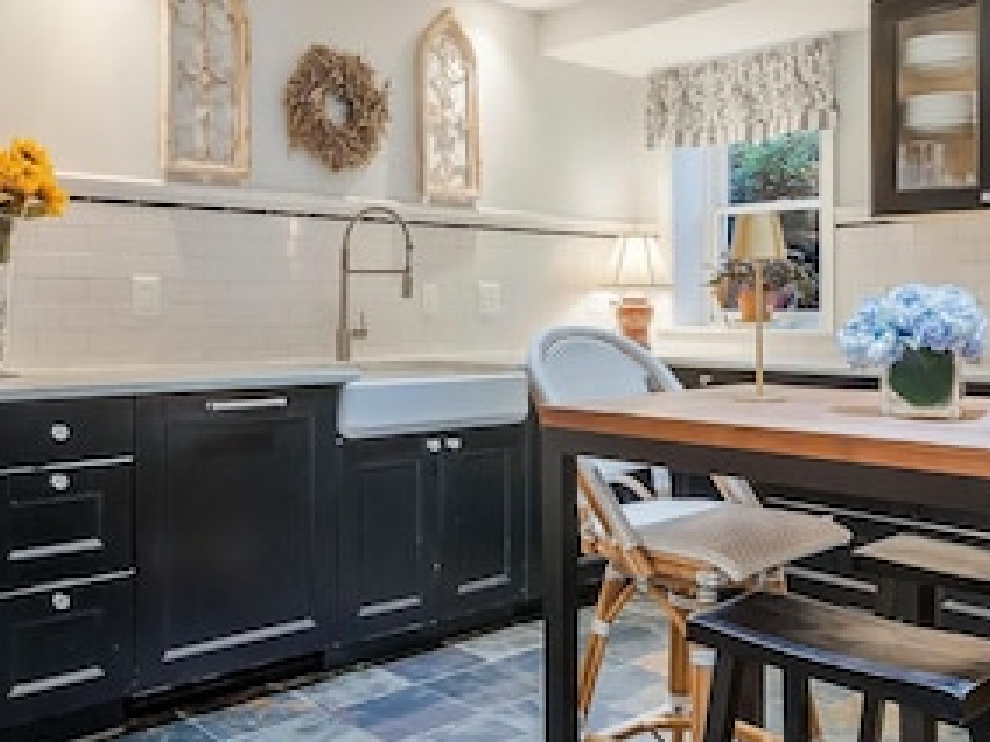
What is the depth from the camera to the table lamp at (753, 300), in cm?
211.7
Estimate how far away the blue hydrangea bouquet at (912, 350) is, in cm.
183.0
